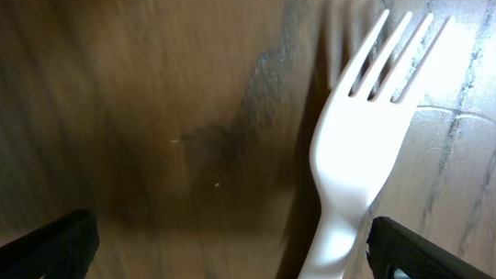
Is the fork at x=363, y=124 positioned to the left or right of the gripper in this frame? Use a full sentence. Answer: Compared with the jaws, the fork at x=363, y=124 is off to the right.
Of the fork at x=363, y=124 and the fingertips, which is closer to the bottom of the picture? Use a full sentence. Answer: The fingertips are nearer the bottom of the picture than the fork at x=363, y=124.
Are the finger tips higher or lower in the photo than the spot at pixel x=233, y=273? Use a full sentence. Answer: The finger tips are higher in the photo.
